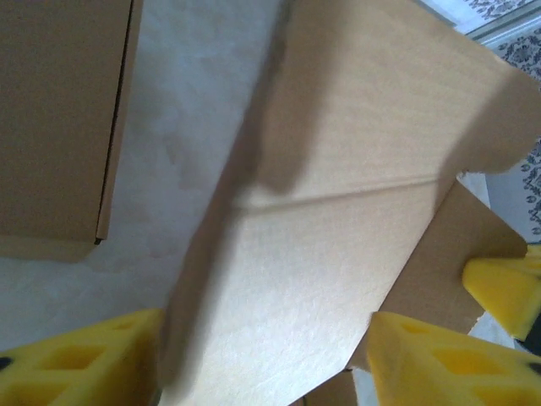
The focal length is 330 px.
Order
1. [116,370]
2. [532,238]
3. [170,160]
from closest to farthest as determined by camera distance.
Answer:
[116,370] < [170,160] < [532,238]

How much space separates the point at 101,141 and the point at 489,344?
159 mm

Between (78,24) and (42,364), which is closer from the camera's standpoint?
(42,364)

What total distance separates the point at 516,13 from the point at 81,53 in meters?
0.745

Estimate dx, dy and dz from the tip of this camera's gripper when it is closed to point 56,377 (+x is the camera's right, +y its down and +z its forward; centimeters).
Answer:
(-3.8, -0.4, -3.5)

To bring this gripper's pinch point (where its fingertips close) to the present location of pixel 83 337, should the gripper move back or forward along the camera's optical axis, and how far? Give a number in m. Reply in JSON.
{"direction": "back", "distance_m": 0.020}

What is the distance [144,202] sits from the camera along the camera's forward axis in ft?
0.696

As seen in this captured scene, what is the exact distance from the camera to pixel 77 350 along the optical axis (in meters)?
0.071

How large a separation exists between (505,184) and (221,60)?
633 millimetres

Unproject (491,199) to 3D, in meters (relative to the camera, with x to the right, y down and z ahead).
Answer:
(0.455, -0.013, 0.660)

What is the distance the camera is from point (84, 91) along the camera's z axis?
0.493 ft

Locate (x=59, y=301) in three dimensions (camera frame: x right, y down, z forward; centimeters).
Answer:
(-11.0, 5.1, 17.7)

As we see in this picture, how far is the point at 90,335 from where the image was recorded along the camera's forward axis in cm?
7.4

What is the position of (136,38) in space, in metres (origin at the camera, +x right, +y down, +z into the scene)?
(-0.066, -0.086, 0.170)

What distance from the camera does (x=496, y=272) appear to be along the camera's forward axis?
159mm

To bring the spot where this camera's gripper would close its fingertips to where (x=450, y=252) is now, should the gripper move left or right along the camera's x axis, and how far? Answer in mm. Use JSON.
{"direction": "right", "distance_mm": 96}

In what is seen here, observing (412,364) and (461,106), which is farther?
(461,106)

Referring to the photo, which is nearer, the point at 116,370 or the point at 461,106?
the point at 116,370

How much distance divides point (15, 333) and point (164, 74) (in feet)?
0.587

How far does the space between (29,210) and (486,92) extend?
0.591 ft

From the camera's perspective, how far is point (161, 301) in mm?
211

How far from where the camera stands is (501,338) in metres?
0.545

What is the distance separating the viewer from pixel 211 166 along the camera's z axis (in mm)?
247

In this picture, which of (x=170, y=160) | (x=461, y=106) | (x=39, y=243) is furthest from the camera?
(x=170, y=160)

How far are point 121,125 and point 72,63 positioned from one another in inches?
1.31

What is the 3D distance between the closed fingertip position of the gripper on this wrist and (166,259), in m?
0.139

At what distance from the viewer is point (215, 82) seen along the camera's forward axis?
0.259 m
